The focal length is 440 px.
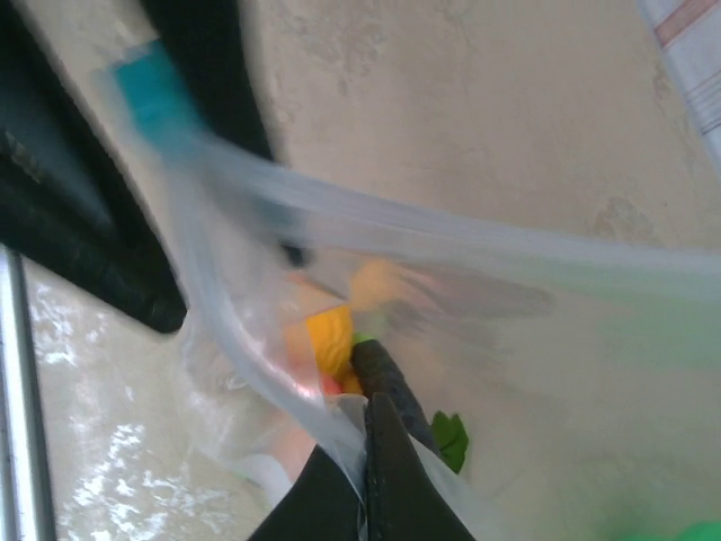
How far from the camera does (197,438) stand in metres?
0.34

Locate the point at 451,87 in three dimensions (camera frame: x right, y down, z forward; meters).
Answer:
(0.099, -0.191, 0.468)

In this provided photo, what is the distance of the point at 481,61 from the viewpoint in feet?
1.59

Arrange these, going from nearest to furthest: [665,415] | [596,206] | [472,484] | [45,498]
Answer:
[45,498]
[472,484]
[665,415]
[596,206]

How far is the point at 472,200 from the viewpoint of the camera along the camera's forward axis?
43.7 centimetres

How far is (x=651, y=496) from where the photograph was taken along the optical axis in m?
0.39

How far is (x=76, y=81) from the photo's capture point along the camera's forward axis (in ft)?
1.29

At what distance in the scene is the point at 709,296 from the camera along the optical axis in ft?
1.52

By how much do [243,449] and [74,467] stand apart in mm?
119

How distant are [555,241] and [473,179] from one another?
0.10m

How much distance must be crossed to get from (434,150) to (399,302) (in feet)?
0.53

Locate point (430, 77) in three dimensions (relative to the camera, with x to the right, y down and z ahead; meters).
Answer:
(0.077, -0.201, 0.467)

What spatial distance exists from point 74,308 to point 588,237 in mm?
475

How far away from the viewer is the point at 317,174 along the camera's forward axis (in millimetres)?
413

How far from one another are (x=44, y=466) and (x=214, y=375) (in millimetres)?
130

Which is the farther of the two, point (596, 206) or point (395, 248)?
point (596, 206)

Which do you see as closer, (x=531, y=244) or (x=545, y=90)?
(x=531, y=244)

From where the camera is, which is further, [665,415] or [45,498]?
[665,415]

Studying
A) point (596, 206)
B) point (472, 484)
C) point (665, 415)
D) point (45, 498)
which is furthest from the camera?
point (596, 206)

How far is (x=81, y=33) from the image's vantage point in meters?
0.41

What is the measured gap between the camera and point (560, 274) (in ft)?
1.43

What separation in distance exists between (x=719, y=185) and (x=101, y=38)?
0.67 m

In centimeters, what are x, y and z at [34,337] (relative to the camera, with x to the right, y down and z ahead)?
(-24.6, 5.3, 33.5)
